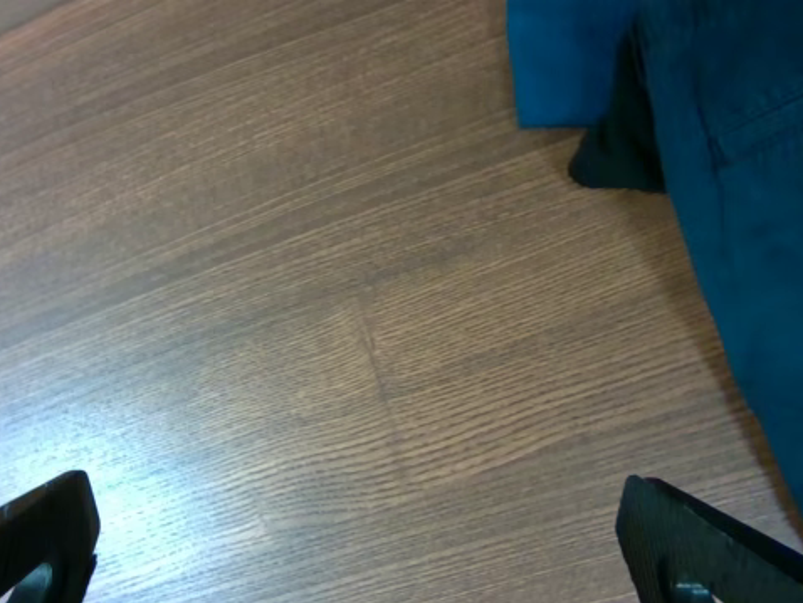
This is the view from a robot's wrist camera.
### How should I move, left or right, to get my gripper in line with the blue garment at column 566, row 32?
Right

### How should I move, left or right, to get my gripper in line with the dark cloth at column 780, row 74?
Right

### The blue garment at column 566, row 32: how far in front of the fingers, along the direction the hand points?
9.5 in

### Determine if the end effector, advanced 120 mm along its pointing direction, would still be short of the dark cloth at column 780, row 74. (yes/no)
Yes

